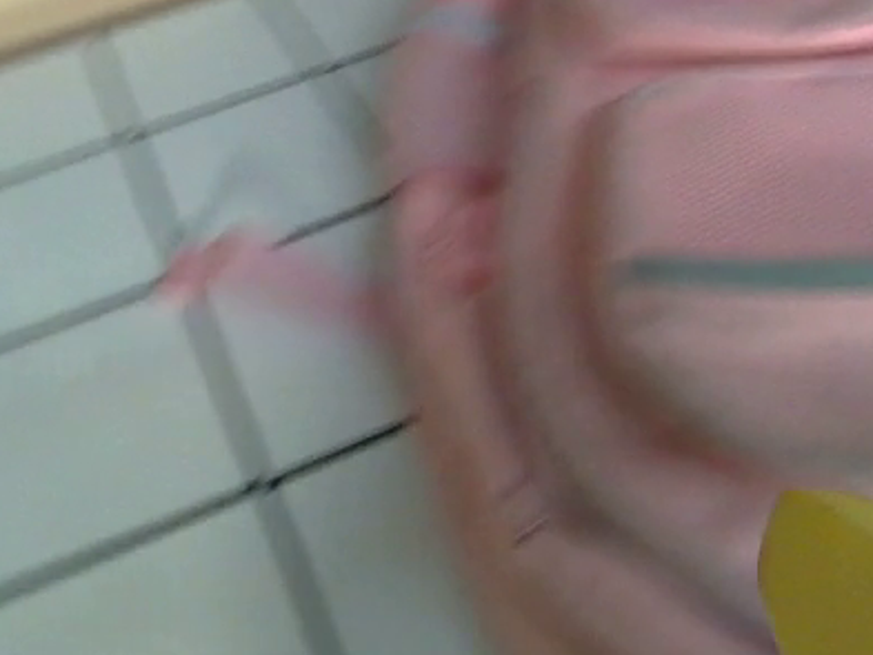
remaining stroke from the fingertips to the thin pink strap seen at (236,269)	237 mm
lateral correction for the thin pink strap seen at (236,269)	left
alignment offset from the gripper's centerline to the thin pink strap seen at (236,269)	32 mm left, 106 mm down
